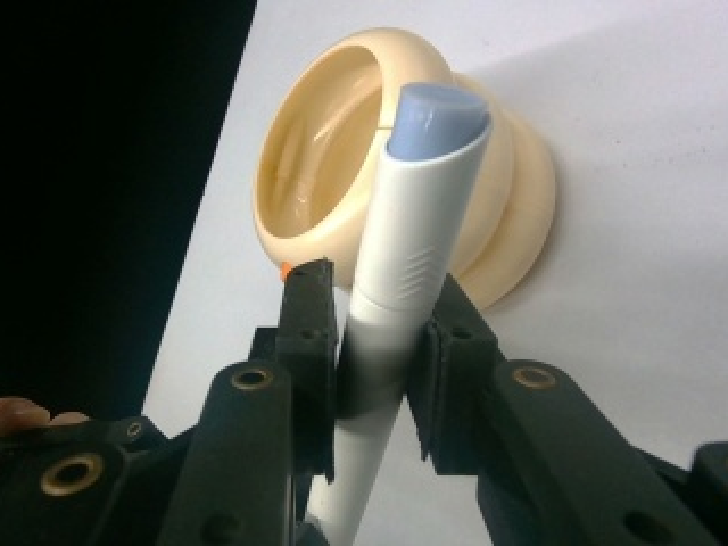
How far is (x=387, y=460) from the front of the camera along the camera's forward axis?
0.248m

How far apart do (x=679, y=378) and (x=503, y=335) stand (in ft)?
0.216

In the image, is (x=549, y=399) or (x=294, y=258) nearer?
(x=549, y=399)

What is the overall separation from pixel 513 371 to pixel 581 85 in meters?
0.189

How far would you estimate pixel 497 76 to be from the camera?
0.258 metres

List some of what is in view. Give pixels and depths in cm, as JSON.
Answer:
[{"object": "marker", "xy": [387, 331], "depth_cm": 8.4}]

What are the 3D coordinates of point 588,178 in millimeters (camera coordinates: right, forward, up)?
(90, 209, 38)

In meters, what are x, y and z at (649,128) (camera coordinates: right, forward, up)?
(0.107, 0.196, 0.055)

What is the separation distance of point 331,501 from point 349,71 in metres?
0.168

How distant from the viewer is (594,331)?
19.2 centimetres

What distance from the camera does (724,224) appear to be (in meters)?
0.171

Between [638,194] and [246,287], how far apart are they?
289mm

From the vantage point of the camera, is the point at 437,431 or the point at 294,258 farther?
the point at 294,258

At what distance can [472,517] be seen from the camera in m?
0.209

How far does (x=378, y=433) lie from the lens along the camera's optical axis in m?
0.098

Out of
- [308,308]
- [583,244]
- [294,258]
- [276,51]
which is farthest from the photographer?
[276,51]

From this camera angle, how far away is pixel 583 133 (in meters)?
0.215

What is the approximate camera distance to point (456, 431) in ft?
0.261
